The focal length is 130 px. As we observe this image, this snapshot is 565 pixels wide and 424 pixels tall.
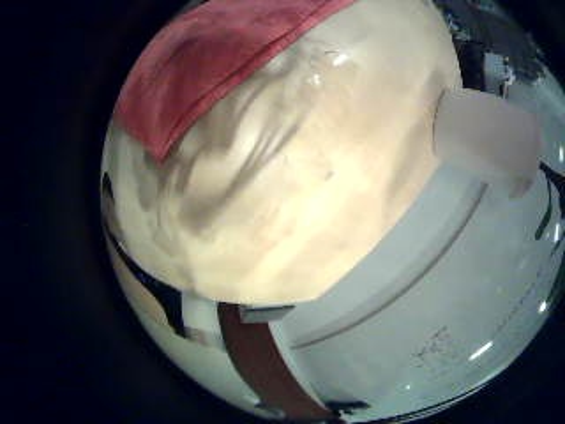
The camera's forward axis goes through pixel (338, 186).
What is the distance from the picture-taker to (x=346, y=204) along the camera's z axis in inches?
7.43

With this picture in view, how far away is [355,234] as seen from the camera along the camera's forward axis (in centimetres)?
24.5

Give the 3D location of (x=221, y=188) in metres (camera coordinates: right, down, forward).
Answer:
(-0.107, 0.001, 0.095)

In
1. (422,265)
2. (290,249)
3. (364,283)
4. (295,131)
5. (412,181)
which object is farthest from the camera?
(364,283)

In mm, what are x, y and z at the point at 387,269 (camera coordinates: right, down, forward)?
(275, 471, 652)

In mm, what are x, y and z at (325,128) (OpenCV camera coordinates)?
(-13, -56, 120)

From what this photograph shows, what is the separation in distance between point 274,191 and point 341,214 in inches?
4.11

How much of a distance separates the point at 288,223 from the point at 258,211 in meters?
0.041

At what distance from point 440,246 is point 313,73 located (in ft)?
2.655

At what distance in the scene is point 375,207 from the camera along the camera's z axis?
233mm

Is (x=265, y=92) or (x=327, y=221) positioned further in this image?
(x=327, y=221)

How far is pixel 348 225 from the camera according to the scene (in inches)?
8.60

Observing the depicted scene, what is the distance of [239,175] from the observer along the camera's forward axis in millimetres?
100

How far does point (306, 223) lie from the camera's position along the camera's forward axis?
0.550 ft

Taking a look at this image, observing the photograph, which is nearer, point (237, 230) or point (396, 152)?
point (237, 230)

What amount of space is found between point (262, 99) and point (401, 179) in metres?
0.239

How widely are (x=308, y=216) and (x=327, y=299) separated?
3.227ft

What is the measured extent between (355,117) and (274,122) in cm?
8.1

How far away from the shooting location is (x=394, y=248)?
68.2cm

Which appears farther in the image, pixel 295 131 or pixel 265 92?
pixel 295 131

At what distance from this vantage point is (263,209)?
12.8cm

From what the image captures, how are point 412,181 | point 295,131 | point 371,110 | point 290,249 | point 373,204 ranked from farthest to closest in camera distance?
1. point 412,181
2. point 373,204
3. point 290,249
4. point 371,110
5. point 295,131

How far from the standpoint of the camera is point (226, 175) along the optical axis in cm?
9.3
